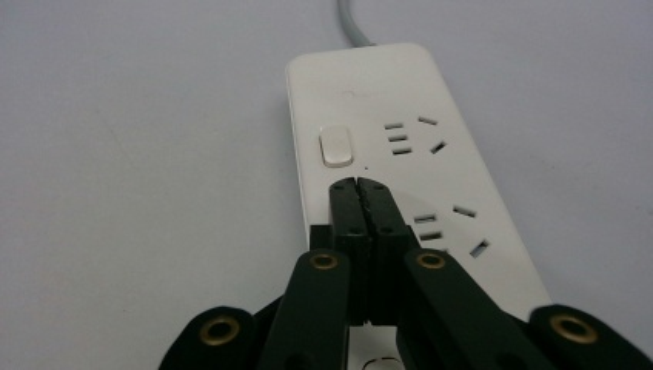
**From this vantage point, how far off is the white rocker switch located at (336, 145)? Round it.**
About 5 inches

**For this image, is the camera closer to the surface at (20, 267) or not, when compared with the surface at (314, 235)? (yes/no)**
No

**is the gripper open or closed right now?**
The gripper is closed, with its fingertips together.

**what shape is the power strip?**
It's a long rectangle with rounded corners.

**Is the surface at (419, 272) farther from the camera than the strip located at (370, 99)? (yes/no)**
No

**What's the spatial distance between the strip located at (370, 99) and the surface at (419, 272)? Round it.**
About 4 inches

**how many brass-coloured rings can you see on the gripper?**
Four rings

